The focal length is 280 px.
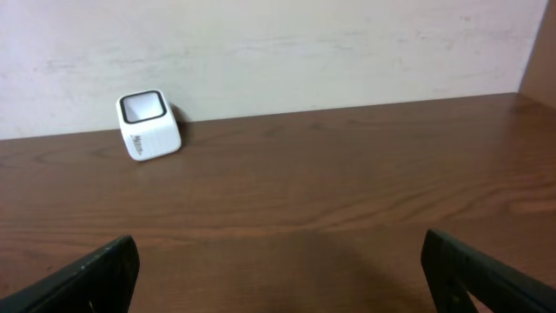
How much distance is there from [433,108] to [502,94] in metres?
0.179

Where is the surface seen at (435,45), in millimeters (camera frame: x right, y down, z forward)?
(316, -217, 552)

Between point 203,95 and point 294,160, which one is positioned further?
point 203,95

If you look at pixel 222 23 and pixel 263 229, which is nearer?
pixel 263 229

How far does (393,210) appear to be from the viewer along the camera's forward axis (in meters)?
0.331

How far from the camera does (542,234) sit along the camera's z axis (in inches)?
11.24

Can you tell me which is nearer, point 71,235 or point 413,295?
point 413,295

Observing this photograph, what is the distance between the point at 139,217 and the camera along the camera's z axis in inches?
14.12

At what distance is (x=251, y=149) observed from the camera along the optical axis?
1.602 feet

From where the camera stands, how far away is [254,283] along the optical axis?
0.266 metres

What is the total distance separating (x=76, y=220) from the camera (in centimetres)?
36.5

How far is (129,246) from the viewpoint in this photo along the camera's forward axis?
0.088 m

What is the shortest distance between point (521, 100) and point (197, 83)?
2.169 ft

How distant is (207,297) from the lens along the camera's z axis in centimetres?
25.8

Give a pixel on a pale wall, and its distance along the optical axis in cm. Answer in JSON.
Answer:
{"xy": [278, 36], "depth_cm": 53.1}

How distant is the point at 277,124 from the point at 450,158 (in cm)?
30.2

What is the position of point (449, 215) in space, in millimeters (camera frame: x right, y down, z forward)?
(198, 68, 319)

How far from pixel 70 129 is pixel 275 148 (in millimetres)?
471
